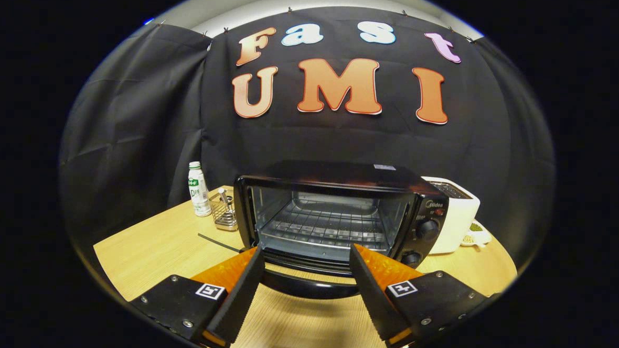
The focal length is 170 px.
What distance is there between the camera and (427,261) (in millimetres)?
245

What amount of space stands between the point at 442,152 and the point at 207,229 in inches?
34.81

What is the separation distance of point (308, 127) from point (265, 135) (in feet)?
0.675

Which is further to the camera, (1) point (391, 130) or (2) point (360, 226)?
(1) point (391, 130)

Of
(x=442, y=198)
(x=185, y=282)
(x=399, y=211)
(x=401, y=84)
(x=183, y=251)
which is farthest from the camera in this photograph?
(x=401, y=84)

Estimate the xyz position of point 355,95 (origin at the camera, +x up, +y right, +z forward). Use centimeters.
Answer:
(36.4, 18.7, 60.5)

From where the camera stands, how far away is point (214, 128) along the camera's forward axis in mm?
817

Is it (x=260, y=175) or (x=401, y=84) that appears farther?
(x=401, y=84)

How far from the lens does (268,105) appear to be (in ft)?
2.355

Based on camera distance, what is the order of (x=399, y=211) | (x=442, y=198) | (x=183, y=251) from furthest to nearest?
1. (x=183, y=251)
2. (x=399, y=211)
3. (x=442, y=198)

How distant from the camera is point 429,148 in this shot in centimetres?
56.9

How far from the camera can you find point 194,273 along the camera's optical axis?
0.222 metres

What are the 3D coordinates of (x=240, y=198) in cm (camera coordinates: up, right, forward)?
(-4.3, -10.5, 24.4)

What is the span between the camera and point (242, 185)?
0.241 m

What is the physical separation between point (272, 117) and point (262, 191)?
0.556 meters

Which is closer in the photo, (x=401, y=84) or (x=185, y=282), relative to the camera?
(x=185, y=282)

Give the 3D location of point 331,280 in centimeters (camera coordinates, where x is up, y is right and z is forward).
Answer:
(-20.9, 4.0, 23.9)

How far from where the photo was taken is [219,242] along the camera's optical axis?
0.330 m

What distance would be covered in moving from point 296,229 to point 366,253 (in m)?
0.240

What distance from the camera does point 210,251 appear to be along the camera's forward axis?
0.297m

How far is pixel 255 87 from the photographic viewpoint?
71.1cm

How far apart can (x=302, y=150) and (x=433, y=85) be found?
0.687 m

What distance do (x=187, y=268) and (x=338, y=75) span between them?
86.9cm
